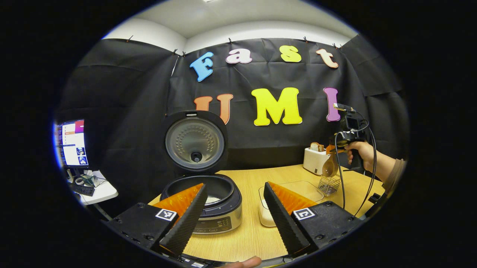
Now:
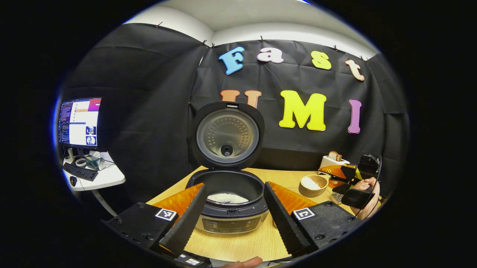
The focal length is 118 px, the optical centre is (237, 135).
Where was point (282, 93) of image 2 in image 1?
[253, 92]
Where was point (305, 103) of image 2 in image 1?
[277, 99]
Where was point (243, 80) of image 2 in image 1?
[214, 85]
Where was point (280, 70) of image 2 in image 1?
[249, 70]
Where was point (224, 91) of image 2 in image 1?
[197, 98]
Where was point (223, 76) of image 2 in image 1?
[195, 84]
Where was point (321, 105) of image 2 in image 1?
[294, 98]
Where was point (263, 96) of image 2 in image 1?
[235, 98]
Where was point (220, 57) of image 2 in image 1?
[191, 65]
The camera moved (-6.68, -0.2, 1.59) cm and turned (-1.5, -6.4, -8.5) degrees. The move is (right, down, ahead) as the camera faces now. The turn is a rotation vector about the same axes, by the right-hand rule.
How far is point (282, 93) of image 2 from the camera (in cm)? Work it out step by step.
In image 1: (253, 92)
Lens distortion: too large to triangulate
Depth ≈ 72.9 cm
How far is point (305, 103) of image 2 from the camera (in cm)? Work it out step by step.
In image 1: (277, 99)
Lens distortion: too large to triangulate
Depth ≈ 67.7 cm
